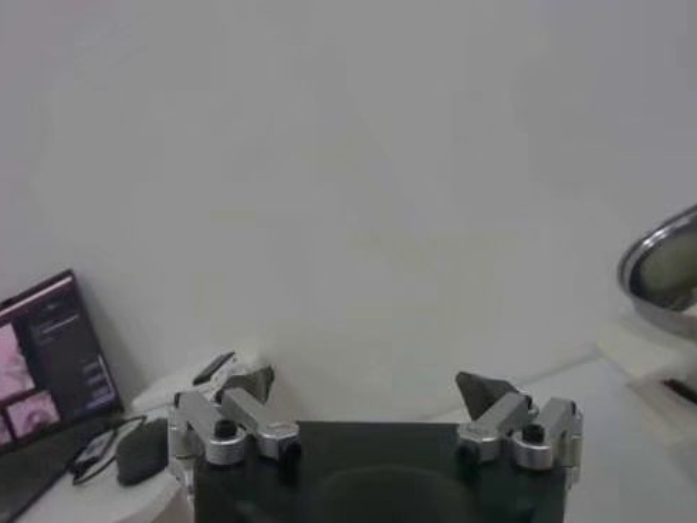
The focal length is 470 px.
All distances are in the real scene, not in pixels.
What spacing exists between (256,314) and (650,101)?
0.624m

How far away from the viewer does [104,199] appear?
0.744 meters

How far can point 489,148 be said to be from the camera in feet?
2.088

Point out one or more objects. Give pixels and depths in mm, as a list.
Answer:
- laptop (19,361): 793 mm

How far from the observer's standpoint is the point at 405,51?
627mm

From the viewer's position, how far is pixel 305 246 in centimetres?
70.6

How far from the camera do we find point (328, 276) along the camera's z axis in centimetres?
70.9

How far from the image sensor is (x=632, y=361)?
32.4cm

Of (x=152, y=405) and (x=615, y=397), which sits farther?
(x=152, y=405)

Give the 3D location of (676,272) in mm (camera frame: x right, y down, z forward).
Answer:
(308, 10, 435)

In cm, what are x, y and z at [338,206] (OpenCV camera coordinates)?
(-1.5, -8.0, 68.6)

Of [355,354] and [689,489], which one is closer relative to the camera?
[689,489]

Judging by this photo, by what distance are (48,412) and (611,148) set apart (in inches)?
37.94

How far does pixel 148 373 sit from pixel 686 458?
754mm

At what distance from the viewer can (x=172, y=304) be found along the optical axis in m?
0.762

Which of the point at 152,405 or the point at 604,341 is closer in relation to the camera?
the point at 604,341

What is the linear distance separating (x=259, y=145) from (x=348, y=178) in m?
0.141

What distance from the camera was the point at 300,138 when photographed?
0.675 m
